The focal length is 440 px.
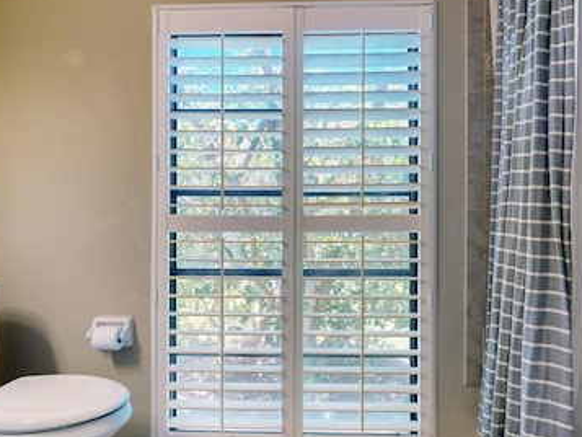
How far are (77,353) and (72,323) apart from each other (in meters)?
0.13

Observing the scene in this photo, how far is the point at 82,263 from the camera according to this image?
6.25 ft

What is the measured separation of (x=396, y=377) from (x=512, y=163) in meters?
0.96

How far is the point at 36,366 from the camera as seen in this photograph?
192 centimetres

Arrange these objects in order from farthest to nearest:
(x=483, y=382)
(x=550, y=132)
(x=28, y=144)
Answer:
(x=28, y=144)
(x=483, y=382)
(x=550, y=132)

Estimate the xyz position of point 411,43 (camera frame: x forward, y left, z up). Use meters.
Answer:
(1.83, -0.50, 0.73)

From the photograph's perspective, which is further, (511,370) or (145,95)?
(145,95)

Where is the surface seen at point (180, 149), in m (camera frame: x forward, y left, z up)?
(1.83, 0.46, 0.29)

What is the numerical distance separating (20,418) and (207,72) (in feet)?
4.58

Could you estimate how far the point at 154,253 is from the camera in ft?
6.18

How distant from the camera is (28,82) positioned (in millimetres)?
1903

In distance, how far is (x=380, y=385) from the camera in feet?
5.87

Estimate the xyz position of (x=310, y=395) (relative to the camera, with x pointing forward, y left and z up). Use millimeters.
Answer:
(1817, -82, -729)

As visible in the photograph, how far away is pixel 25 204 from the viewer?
1.91 m

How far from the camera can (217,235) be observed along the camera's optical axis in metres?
1.85

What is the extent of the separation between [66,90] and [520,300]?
194 cm

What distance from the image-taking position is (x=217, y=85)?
6.06ft

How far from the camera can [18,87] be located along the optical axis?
190 cm

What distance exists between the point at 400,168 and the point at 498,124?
15.7 inches

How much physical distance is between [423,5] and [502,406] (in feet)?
5.12

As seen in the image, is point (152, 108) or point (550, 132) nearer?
point (550, 132)

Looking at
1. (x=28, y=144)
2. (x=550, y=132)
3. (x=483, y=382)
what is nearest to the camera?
(x=550, y=132)
